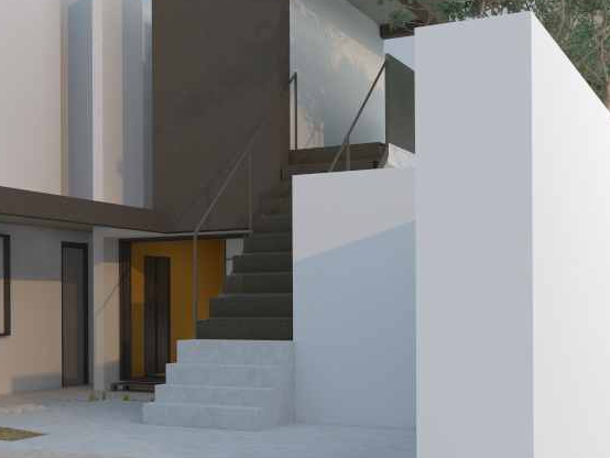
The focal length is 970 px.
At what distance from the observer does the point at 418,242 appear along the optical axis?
4.23m

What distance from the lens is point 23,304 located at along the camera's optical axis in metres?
12.4

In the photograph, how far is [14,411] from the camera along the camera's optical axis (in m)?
10.3

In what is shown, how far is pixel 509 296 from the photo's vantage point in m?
4.06

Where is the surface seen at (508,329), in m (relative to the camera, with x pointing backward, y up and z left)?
(-4.05, -0.42, -0.83)

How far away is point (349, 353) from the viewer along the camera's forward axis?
861 cm

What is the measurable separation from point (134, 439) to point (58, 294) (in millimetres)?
5999

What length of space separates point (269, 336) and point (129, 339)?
450 cm

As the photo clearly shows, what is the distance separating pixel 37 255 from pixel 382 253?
5.94 meters

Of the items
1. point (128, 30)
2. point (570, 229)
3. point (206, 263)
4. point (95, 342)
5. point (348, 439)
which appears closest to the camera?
point (570, 229)

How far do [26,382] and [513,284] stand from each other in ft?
31.6

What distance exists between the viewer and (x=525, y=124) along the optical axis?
4083 mm

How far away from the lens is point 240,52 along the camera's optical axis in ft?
38.4

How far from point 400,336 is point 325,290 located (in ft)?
2.63

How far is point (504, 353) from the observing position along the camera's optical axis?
4.05 meters

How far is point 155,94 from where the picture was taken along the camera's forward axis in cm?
1216

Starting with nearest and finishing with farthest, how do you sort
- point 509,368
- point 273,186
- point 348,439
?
1. point 509,368
2. point 348,439
3. point 273,186

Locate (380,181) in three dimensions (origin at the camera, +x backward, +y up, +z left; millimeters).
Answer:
(-8607, 410, -648)

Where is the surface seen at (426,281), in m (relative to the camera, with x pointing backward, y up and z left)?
(-4.20, -0.23, -0.52)

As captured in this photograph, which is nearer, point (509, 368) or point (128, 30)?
point (509, 368)

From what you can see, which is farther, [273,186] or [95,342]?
[95,342]

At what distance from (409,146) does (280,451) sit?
593 centimetres

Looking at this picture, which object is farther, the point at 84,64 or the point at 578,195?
the point at 84,64
